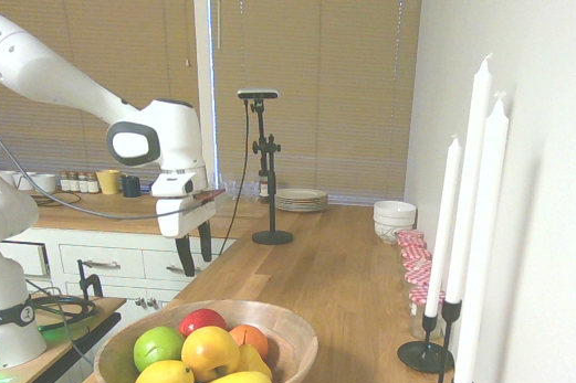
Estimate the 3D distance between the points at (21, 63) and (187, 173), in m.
0.34
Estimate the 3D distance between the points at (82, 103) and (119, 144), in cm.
17.5
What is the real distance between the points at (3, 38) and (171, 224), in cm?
43.5
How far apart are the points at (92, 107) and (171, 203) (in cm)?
30.9
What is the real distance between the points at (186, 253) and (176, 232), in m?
0.07
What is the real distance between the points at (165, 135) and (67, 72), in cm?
23.4
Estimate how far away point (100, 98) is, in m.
0.90
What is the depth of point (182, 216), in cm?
84.0
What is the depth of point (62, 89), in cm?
84.5
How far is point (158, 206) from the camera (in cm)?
81.3
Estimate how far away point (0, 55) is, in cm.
76.8
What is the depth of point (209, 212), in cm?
96.0
